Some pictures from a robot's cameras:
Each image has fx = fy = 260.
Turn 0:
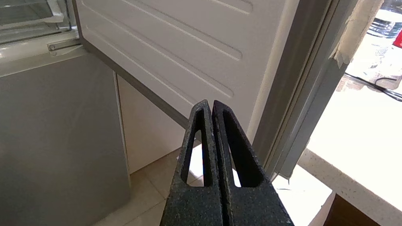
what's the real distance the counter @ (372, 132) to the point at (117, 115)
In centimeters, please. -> 68.3
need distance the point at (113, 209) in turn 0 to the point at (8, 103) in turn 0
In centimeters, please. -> 67.2
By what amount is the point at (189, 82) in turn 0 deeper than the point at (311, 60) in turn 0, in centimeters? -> 10.9
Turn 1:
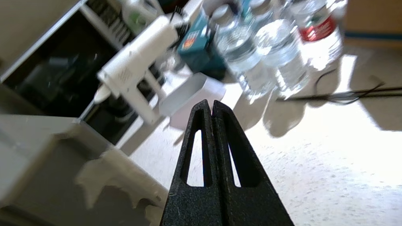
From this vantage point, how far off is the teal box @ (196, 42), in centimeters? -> 69.1
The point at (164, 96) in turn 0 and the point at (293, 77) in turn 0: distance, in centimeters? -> 22.6
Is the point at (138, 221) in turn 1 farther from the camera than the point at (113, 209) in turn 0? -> nope
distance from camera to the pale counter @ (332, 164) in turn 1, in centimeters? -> 38.8
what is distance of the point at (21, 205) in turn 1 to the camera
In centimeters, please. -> 12.6
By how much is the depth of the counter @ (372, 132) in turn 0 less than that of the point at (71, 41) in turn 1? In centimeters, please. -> 47.7
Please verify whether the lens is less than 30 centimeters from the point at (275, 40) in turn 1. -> nope
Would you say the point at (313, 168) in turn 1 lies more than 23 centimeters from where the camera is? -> yep
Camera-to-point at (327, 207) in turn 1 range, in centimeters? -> 35.0
